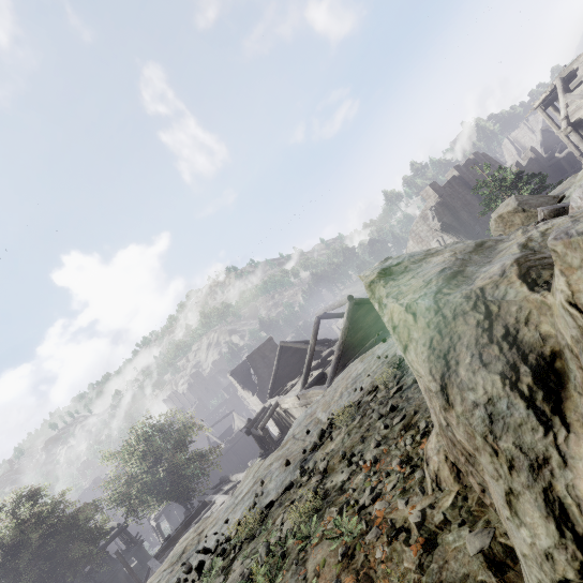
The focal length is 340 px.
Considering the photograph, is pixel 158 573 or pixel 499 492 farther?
pixel 158 573

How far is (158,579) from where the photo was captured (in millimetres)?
4983

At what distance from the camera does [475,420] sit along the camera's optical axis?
4.00 ft

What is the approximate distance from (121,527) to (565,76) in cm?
5341

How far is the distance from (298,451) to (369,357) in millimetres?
2416

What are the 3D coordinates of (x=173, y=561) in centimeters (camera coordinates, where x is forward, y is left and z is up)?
(526, 189, -430)

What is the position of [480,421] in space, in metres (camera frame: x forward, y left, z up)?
(1.21, -0.66, -0.46)

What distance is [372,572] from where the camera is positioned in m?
2.05

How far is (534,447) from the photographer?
42.8 inches

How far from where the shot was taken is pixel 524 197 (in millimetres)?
7039

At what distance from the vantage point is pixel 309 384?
21.9m

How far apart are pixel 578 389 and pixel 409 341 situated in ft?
2.04

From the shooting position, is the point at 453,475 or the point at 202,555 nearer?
the point at 453,475

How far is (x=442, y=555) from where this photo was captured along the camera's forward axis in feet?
5.98

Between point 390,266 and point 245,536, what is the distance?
142 inches

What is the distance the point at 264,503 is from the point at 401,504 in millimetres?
3115

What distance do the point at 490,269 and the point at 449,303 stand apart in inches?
9.7

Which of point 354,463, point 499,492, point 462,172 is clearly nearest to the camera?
point 499,492

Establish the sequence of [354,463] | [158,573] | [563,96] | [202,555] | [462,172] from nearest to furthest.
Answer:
[354,463], [202,555], [158,573], [563,96], [462,172]

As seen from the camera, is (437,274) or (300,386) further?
(300,386)

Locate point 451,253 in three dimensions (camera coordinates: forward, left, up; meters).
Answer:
(2.11, -0.96, 0.22)

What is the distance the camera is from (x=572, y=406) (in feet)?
3.47

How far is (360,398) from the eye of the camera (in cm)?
518
